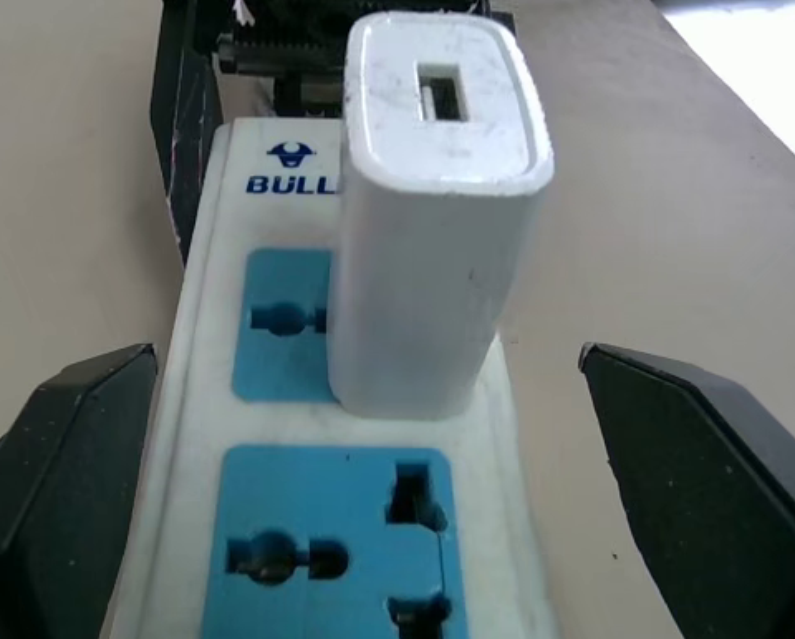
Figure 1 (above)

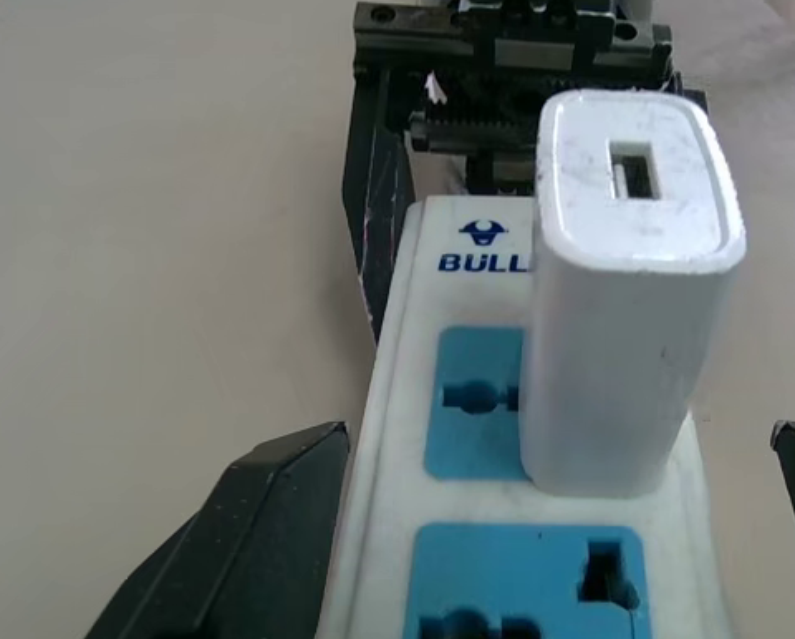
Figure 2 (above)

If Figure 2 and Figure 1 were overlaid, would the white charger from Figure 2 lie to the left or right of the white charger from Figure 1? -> right
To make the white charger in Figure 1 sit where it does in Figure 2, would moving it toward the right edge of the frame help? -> yes
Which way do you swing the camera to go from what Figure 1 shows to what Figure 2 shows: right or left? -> left
